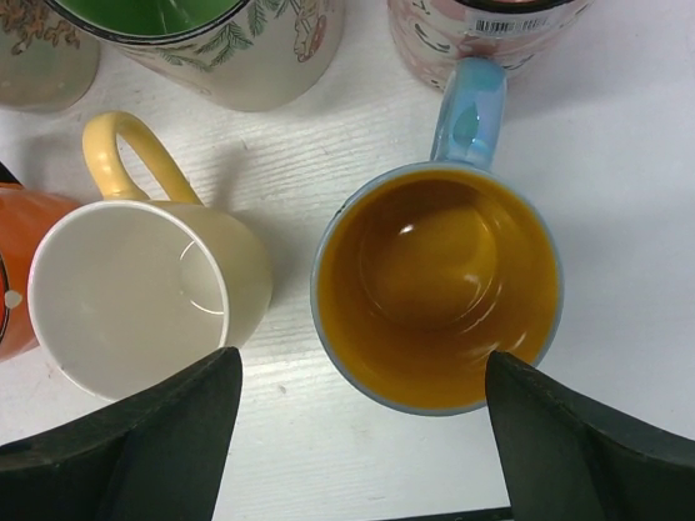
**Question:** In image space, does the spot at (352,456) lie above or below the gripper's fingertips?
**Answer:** below

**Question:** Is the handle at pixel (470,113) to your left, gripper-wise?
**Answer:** no

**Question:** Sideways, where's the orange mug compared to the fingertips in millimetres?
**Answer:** left by 158 millimeters

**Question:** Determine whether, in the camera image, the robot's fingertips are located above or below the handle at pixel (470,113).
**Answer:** below

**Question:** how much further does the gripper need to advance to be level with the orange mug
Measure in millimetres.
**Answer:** 88 millimeters

